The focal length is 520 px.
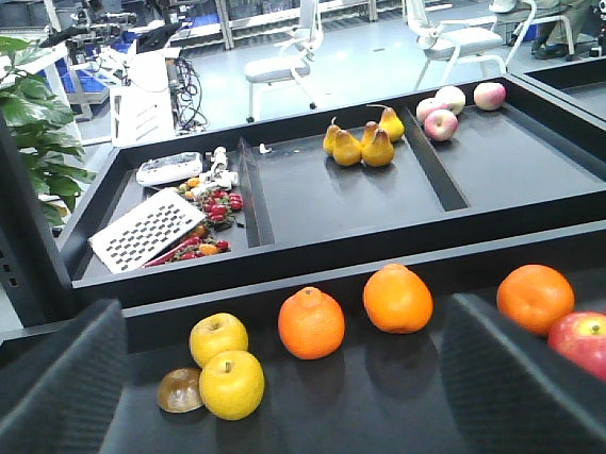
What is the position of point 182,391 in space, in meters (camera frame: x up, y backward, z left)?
(-0.215, -0.701, 0.157)

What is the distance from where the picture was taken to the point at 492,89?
1424 millimetres

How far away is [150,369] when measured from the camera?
2.545 ft

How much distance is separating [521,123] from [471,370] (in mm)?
1389

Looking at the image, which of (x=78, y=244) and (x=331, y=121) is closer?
(x=78, y=244)

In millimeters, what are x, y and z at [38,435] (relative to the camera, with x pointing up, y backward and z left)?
(-27, -70, 35)

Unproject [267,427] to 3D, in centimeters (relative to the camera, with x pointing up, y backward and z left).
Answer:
(-24.5, -66.1, 4.3)

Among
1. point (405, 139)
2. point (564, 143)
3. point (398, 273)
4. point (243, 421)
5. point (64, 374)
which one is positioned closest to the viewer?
point (64, 374)

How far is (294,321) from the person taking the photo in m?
0.717

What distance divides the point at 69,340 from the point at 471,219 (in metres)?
0.863

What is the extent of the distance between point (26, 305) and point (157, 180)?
56.4cm

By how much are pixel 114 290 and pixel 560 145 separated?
998 millimetres

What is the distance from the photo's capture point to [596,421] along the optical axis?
0.075 meters

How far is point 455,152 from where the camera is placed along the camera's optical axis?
126.6cm

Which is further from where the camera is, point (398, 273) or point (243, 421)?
point (398, 273)

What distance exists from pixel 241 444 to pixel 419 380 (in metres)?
0.235

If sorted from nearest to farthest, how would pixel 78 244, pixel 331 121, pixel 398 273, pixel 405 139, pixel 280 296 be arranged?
pixel 398 273 → pixel 280 296 → pixel 78 244 → pixel 405 139 → pixel 331 121

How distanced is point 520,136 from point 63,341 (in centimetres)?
134.7

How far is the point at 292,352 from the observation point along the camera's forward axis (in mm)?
734

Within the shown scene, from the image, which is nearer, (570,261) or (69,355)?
(69,355)

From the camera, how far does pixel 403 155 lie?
130.0 cm

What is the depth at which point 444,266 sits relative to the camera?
2.627 feet

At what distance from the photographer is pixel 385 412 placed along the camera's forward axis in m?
0.660
